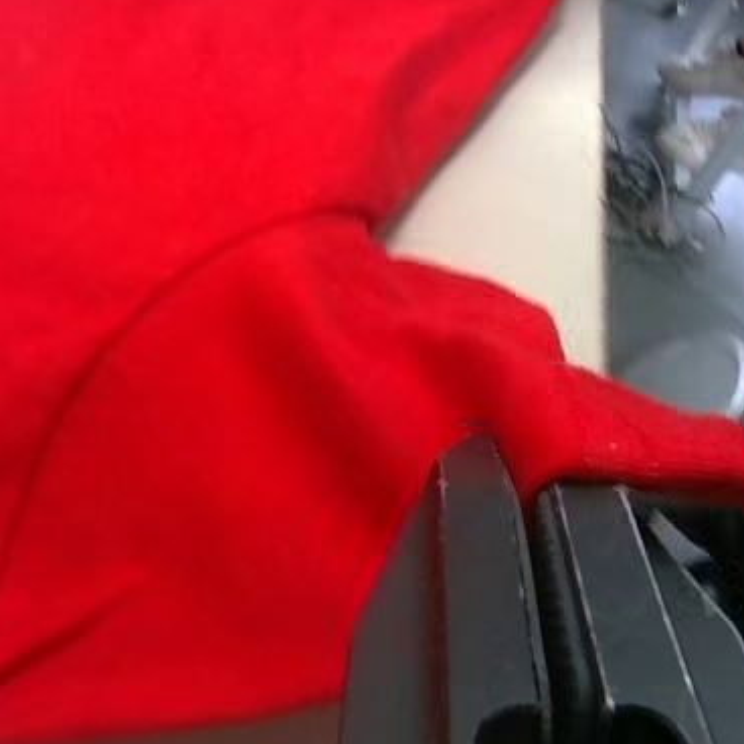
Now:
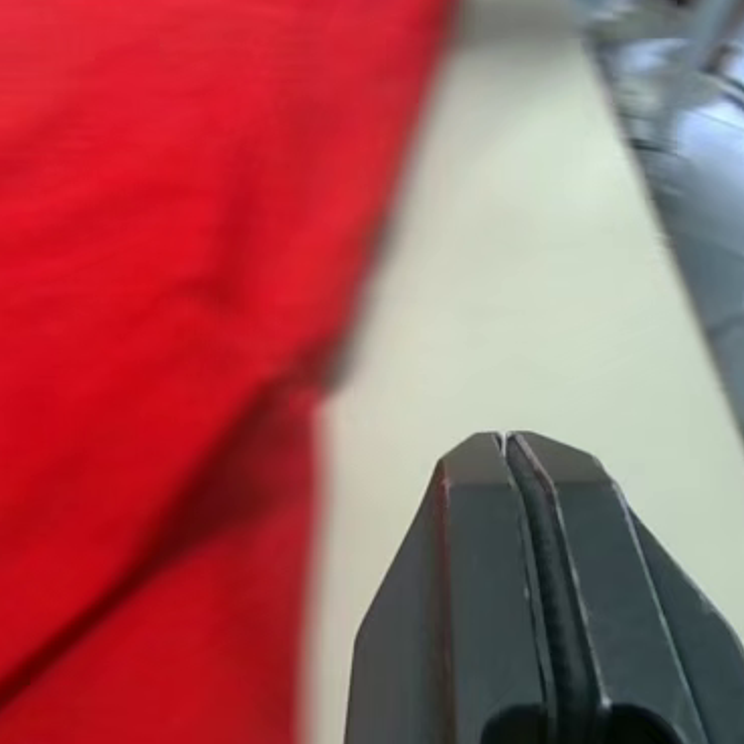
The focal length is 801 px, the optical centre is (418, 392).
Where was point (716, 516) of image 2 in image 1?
hidden
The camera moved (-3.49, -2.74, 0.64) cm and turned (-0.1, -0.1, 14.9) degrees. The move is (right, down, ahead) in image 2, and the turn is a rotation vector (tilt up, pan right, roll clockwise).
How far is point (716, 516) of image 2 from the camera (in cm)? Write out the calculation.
In image 1: hidden, so can't triangulate
Estimated depth ≈ 17.6 cm
